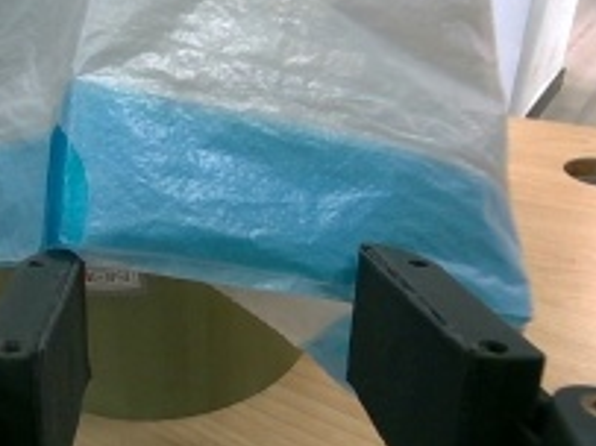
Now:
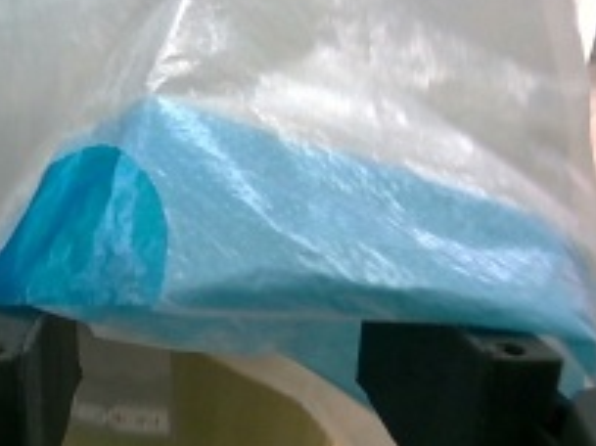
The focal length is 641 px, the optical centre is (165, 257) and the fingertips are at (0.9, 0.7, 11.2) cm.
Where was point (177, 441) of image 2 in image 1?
[150, 297]
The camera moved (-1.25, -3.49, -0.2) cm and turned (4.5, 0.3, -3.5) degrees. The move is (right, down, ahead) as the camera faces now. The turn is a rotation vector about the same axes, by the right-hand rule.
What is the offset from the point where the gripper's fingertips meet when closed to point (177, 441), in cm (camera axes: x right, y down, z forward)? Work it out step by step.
Same point in image 1: (150, 297)
Lens distortion: small
Corrected for the turn = (150, 297) rotated by (-4.5, -0.3, 3.5) degrees = (143, 347)
Parallax in y = 347 - 441 = -94 px
Pixels from centre = 347 - 257 = 90 px
Depth = (focal length * move down - pixels from centre * move ahead) / parallax = (641 * (-3.49) - 90 * (-0.2)) / (-94) = (-2237.09 - (-18)) / (-94) = -2219.09 / (-94) = 23.6 cm
Right of the camera = (x - centre x) * depth / focal length = (177 - 165) * 23.6 / 641 = 0.4 cm
Down from the camera = (y - centre y) * depth / focal length = (441 - 257) * 23.6 / 641 = 6.8 cm
Offset = (right, down, depth) - fingertips = (0.4, 6.8, 23.6) - (0.9, 0.7, 11.2) = (-0.5, 6.1, 12.4) cm
Between the fingers? no
